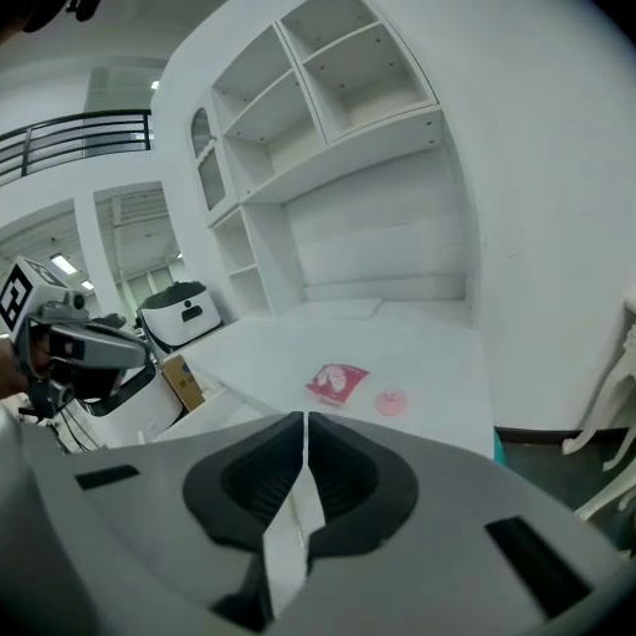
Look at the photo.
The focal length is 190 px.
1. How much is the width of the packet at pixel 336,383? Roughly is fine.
~0.07 m
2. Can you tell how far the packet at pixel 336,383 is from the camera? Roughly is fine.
~0.30 m
